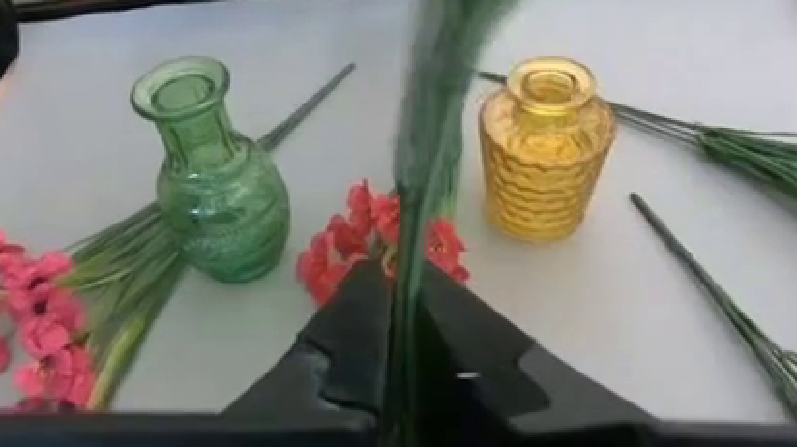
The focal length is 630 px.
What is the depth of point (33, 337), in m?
0.331
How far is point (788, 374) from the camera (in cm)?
29.6
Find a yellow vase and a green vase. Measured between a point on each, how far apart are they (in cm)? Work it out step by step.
Yellow vase: at (542, 142), depth ≈ 33.1 cm
Green vase: at (211, 173), depth ≈ 33.4 cm
Offset across the image ≈ 17.6 cm
Depth offset = 33.4 − 33.1 = 0.3 cm
Total distance = √(offset across the image² + depth offset²) = √(17.6² + 0.3²) = 17.6 cm
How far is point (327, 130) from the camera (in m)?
0.477
